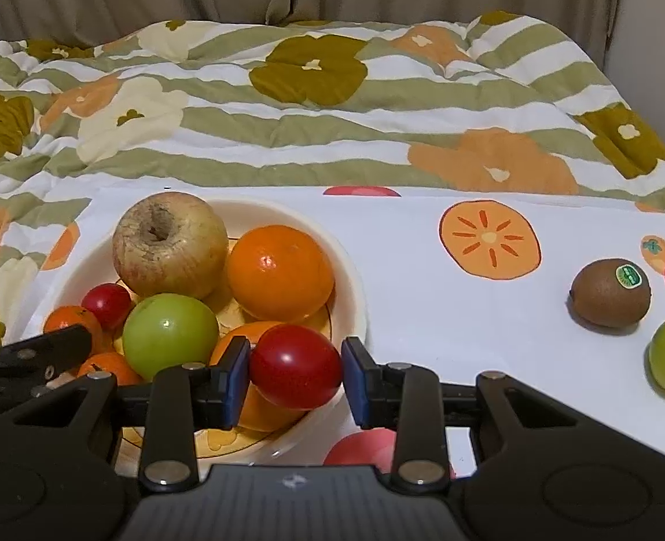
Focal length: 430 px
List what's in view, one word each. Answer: gripper, plate, apple, oranges, tomatoes, kiwi, tablecloth, blanket
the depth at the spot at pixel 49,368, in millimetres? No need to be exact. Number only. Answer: 132
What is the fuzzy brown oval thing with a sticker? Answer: It is a kiwi.
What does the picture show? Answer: A black gripper holds a shiny red fruit above a plate of assorted fruit, with a white printed cloth and a flowered, striped blanket behind it.
